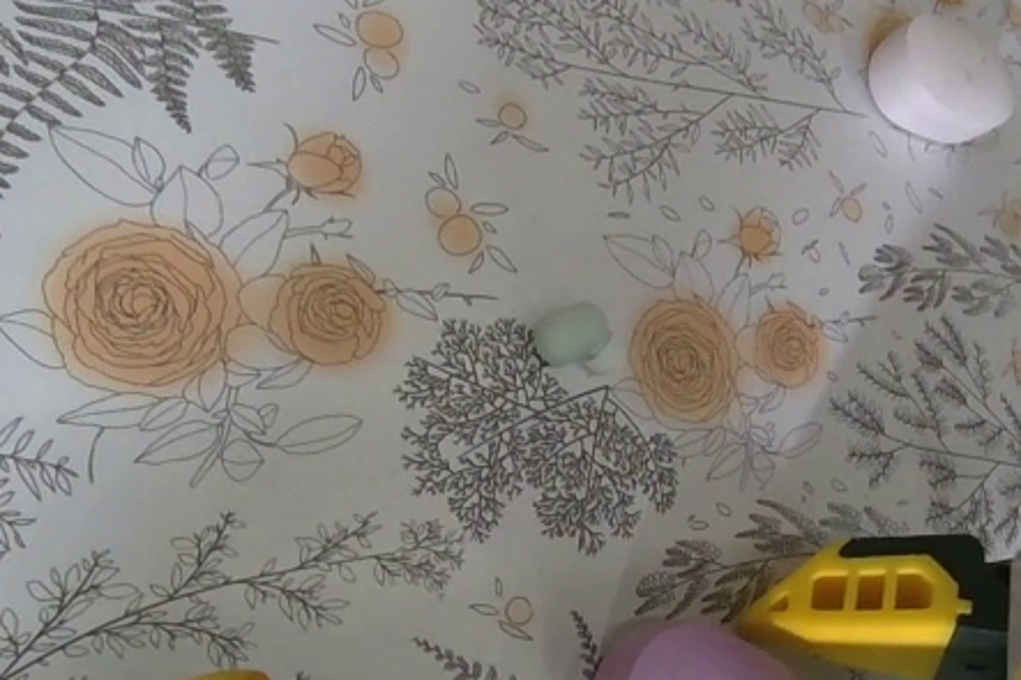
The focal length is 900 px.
**Question:** Suppose a robot must pull the white case near x=939, y=74, not push it, so it ends up further off-centre in the image. Which side of the white case near x=939, y=74 should the gripper hold, left or right?
**Answer:** right

**Question:** A puck slides from the white case near x=939, y=74 horizontally toward the left border of the image. Will it go over the image's central vertical line?
**Answer:** yes

